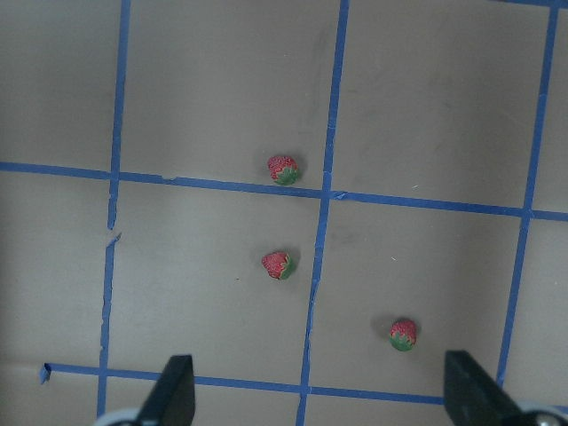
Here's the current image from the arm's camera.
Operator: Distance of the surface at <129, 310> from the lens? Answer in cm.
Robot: roughly 48.9 cm
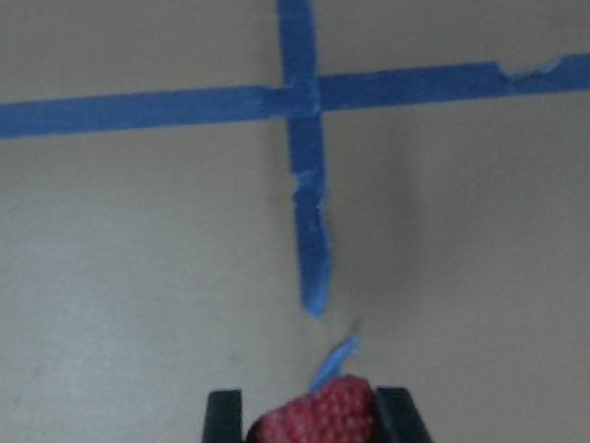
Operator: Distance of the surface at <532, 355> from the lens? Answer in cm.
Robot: roughly 21.0 cm
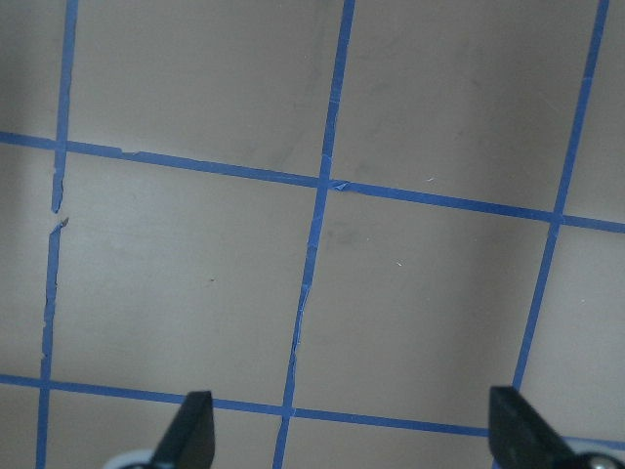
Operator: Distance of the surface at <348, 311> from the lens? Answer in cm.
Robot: roughly 45.8 cm
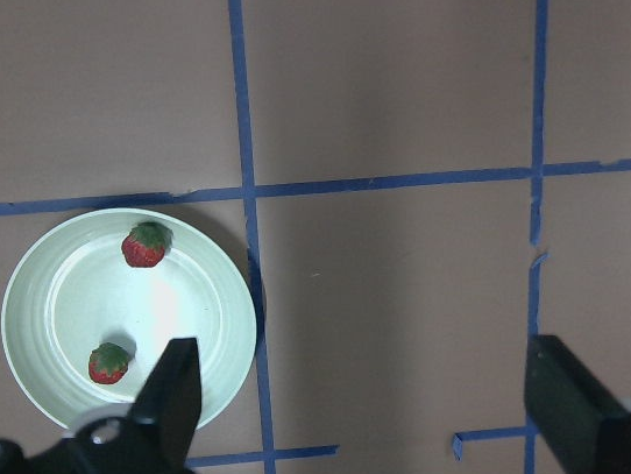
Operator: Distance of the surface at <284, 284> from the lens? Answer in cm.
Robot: roughly 46.1 cm
